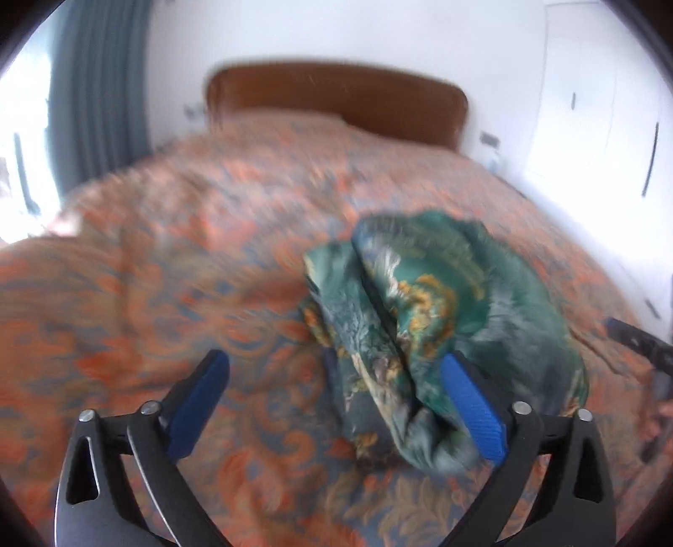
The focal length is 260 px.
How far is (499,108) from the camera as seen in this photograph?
138.6cm

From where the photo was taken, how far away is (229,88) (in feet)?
4.01

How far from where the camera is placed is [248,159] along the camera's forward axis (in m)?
0.80

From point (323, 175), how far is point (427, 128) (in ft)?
4.00

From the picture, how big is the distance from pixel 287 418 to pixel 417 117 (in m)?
1.77

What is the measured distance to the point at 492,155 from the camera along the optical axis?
65.47 inches

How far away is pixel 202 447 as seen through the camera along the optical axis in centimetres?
15.9

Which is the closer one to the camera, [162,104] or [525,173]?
[162,104]

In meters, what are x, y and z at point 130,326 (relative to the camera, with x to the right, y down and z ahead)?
(-0.245, 0.059, 0.236)

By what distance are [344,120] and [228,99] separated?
0.77m

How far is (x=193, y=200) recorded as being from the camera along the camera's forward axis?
0.52 m

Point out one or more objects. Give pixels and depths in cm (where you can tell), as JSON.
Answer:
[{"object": "brown wooden headboard", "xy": [337, 101], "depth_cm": 132.5}, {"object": "green printed garment", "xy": [442, 324]}]

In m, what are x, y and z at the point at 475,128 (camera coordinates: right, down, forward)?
(1.093, -1.148, 1.523)

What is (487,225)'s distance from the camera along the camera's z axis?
0.58 m

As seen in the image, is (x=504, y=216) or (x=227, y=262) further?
(x=504, y=216)

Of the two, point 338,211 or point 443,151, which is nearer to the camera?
point 338,211

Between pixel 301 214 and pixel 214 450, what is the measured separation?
403 millimetres

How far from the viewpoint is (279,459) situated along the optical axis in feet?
0.55
